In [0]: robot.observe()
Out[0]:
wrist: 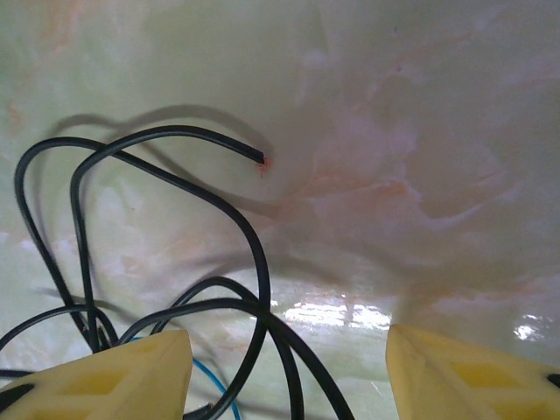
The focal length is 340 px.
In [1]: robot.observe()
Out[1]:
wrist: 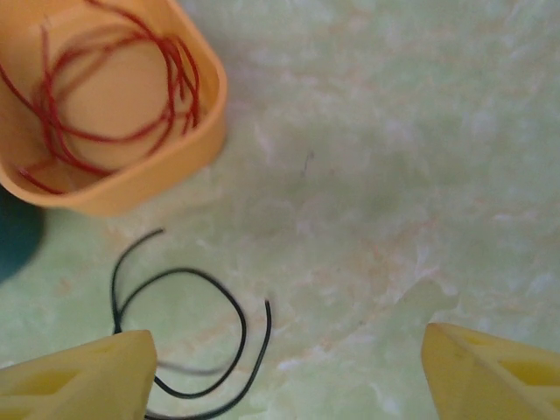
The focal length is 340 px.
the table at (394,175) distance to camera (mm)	286
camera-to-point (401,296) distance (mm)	254
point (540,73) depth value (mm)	320
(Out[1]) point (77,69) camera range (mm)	313
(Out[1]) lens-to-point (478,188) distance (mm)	282
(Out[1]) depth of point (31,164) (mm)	248
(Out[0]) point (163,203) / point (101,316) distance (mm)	67
